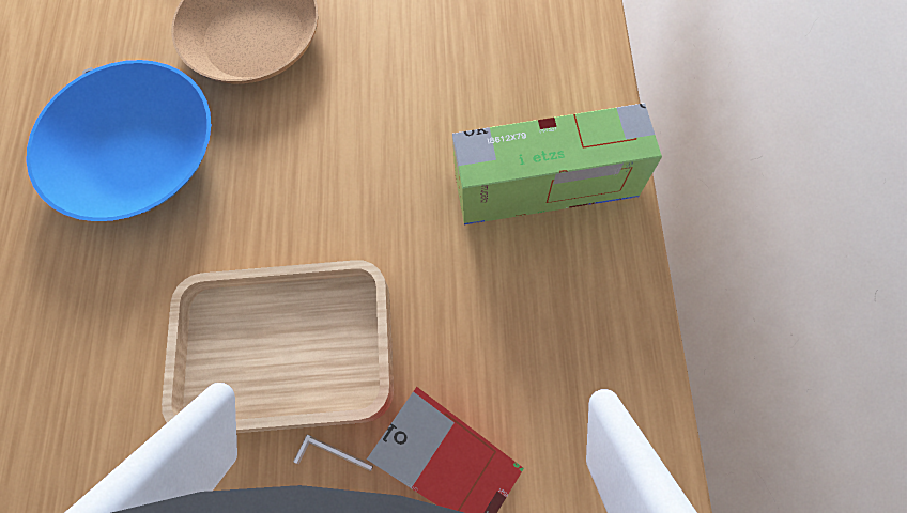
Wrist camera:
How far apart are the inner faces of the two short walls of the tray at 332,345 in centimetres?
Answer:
13.9 centimetres
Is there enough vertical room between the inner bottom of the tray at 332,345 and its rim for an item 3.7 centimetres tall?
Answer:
no
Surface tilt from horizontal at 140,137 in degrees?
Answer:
0 degrees
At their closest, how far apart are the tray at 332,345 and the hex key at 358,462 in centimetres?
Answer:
0.5 centimetres
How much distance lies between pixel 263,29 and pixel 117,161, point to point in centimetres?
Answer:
16.7 centimetres
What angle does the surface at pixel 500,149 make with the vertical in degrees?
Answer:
90 degrees
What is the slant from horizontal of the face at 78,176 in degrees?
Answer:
34 degrees
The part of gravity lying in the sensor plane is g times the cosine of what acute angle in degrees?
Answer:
70 degrees
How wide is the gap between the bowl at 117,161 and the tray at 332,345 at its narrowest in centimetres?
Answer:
6.0 centimetres
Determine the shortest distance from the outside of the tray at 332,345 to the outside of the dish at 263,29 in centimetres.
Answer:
16.1 centimetres
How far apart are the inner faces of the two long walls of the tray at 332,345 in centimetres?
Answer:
9.8 centimetres
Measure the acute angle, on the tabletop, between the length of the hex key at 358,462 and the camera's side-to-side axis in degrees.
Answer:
23 degrees
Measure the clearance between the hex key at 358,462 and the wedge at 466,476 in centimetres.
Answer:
0.7 centimetres
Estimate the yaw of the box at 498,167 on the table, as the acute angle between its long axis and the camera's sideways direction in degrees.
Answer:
9 degrees
